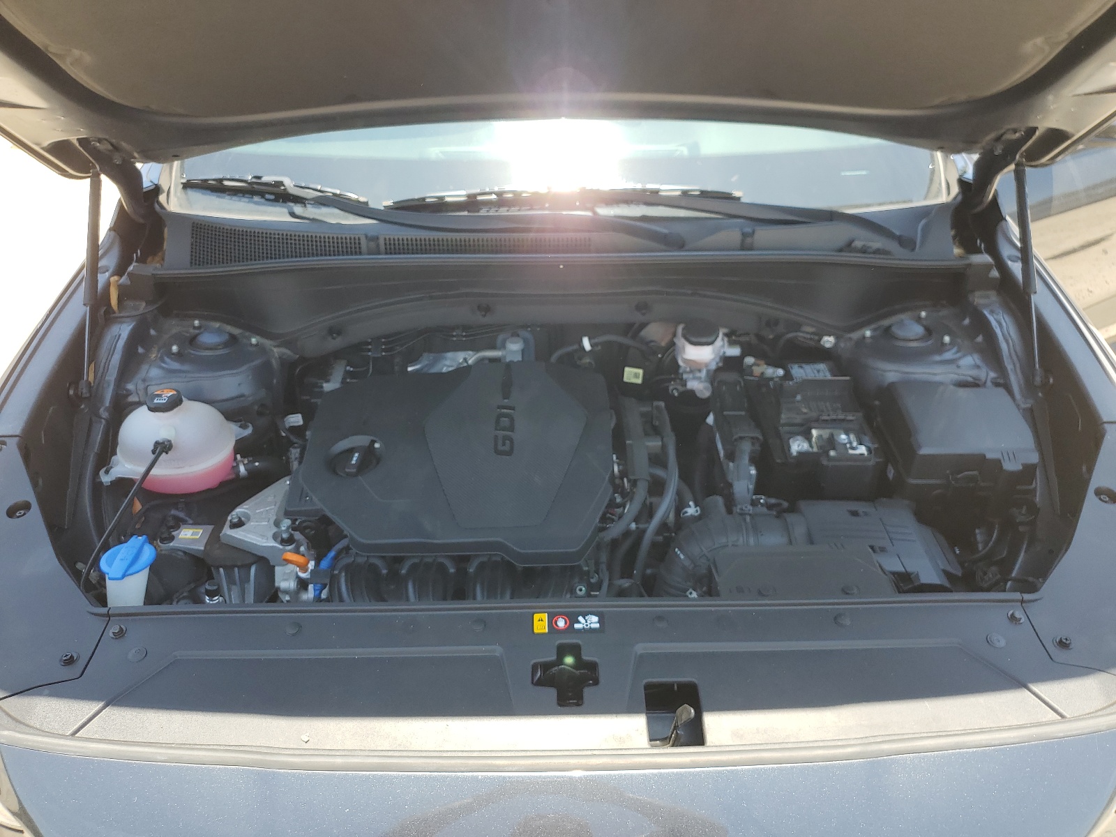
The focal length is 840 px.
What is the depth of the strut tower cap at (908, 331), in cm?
138.0
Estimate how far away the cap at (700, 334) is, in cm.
137.5
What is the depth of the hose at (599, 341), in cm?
136.0
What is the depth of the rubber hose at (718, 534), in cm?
107.0
